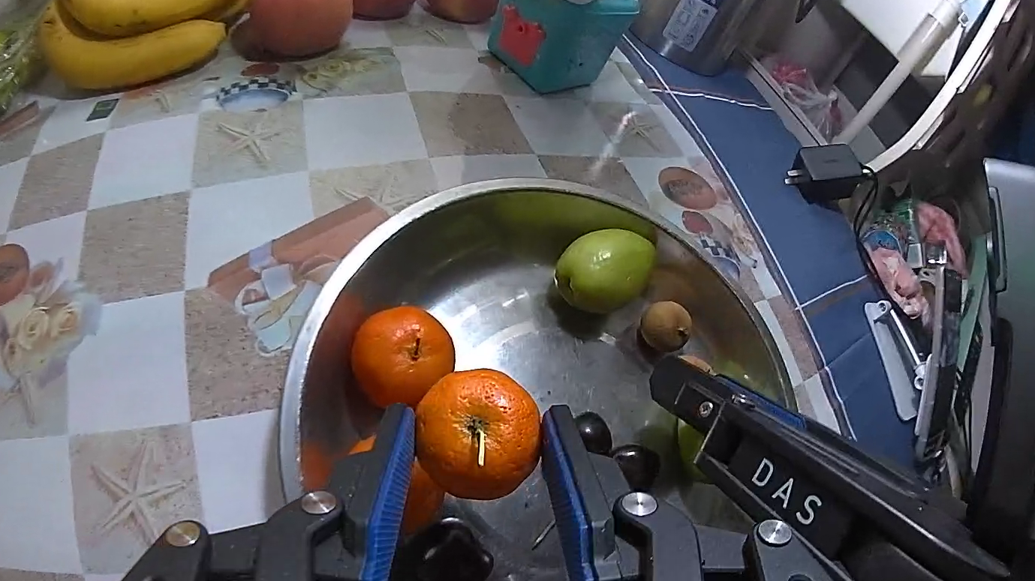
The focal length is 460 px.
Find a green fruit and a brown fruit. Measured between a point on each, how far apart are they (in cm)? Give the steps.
Green fruit: pixel (604, 269), depth ≈ 20.4 cm
Brown fruit: pixel (666, 327), depth ≈ 21.1 cm
Gap across the image ≈ 4.4 cm
Depth gap = 21.1 - 20.4 = 0.7 cm
Straight-line distance = √(gap across the image² + depth gap²) = √(4.4² + 0.7²) = 4.5 cm
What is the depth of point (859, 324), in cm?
29.0
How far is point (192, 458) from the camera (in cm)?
15.3
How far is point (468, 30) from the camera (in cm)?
33.8
